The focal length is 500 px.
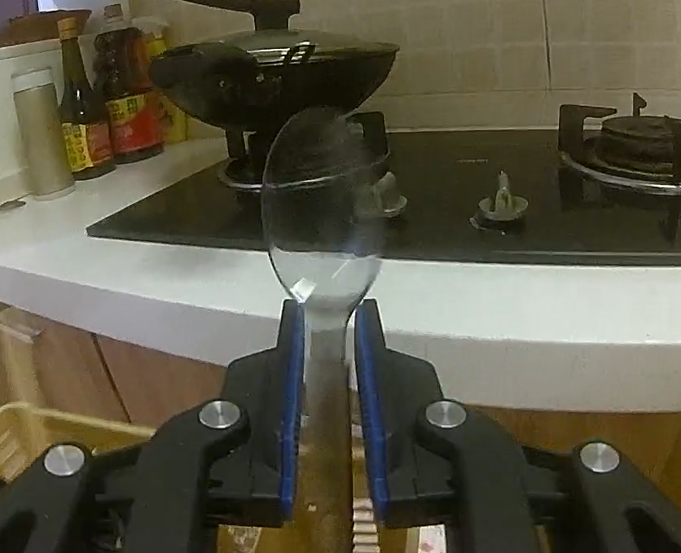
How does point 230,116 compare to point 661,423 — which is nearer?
point 661,423

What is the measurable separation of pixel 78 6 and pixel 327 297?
1.141 meters

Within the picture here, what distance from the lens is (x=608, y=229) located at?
339mm

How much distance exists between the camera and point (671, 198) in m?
0.371

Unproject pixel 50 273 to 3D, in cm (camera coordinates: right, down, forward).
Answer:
(-26.3, 0.5, 40.3)

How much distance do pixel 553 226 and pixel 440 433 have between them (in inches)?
12.85

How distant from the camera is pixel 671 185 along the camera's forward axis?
374 mm

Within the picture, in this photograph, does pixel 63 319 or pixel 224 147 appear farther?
pixel 224 147

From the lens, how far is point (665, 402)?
236mm

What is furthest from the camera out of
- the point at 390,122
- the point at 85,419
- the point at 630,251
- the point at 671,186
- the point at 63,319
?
the point at 390,122

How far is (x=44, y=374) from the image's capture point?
523 millimetres

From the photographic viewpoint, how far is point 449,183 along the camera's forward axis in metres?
0.481

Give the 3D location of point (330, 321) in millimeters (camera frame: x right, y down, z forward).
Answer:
(-3, 11, 128)

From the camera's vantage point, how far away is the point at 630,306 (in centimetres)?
25.6

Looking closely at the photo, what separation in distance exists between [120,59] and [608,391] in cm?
86.3

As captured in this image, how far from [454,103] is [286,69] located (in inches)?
16.05

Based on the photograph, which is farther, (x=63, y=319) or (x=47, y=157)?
(x=47, y=157)

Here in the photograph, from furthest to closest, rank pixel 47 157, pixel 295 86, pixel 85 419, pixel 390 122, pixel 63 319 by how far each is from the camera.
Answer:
pixel 390 122 → pixel 47 157 → pixel 295 86 → pixel 63 319 → pixel 85 419

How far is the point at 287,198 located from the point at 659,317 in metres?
0.225

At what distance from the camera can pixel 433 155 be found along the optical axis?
1.898ft

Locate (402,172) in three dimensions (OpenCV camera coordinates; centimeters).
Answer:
(6.7, -11.2, 53.3)

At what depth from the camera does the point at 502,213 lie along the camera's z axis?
0.359 meters

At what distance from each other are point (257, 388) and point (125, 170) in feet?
2.497
